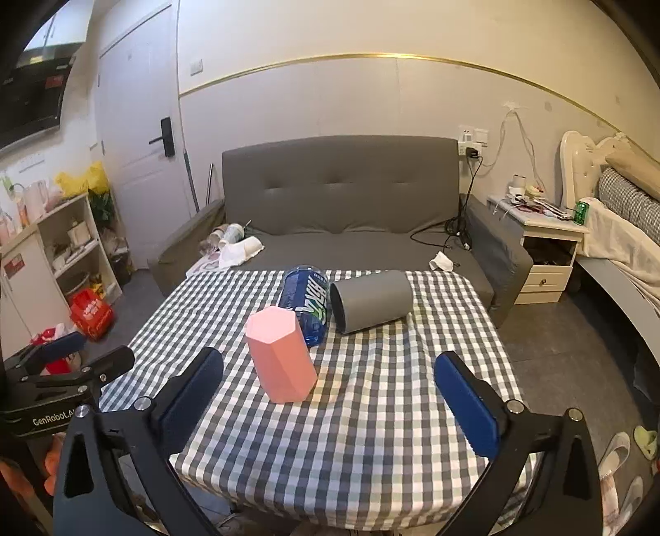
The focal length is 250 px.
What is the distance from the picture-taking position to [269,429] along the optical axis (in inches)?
9.02

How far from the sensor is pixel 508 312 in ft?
2.533

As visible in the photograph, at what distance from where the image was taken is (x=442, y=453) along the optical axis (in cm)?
18.8

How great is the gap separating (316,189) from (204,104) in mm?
848

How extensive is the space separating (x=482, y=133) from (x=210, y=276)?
1352 millimetres

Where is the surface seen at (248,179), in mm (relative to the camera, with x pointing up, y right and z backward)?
(491, -411, -1167)

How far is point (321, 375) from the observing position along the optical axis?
11.47 inches

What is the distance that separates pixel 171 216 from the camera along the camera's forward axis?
1.445 metres

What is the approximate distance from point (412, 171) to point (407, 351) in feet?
3.203

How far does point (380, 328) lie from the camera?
1.156 feet

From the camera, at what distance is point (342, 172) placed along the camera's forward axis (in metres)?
1.097

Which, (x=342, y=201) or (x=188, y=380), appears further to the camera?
(x=342, y=201)

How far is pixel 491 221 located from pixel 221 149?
4.518 ft

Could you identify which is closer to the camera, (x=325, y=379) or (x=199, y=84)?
(x=325, y=379)

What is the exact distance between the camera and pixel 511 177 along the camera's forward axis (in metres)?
1.058

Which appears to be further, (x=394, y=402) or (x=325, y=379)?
(x=325, y=379)

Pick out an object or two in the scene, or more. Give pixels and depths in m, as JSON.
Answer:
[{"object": "pink faceted cup", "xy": [283, 357], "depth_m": 0.226}, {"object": "grey sofa", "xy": [342, 198], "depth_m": 1.134}, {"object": "checked tablecloth", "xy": [371, 412], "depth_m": 0.242}, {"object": "nightstand", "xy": [545, 248], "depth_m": 1.083}, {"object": "blue plastic bottle", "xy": [305, 303], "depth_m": 0.305}, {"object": "grey cup", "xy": [371, 301], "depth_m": 0.322}]

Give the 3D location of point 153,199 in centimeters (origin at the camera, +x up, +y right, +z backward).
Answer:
(53.6, -121.8, -139.1)
